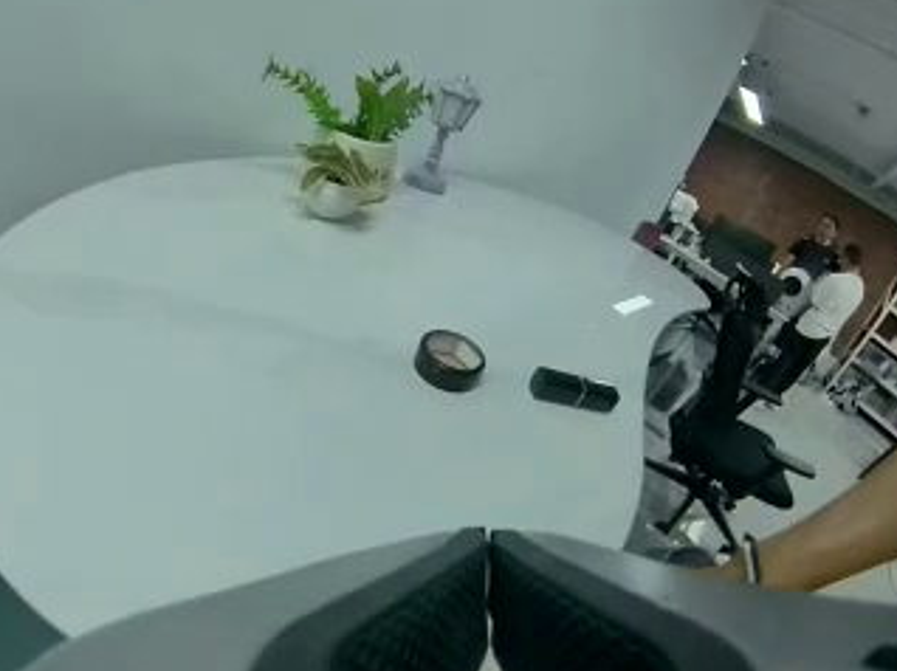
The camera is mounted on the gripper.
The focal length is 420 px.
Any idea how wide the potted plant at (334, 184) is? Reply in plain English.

It's about 0.088 m across.

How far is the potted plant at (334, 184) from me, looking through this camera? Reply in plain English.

About 0.411 m from the camera.

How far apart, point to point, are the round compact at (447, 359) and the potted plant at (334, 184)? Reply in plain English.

Roughly 0.242 m in a straight line.

